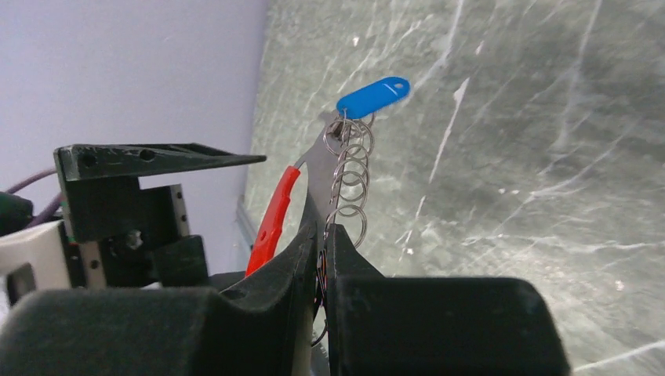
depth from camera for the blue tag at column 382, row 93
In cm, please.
about 20.8 centimetres
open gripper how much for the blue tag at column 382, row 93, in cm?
about 1.7 centimetres
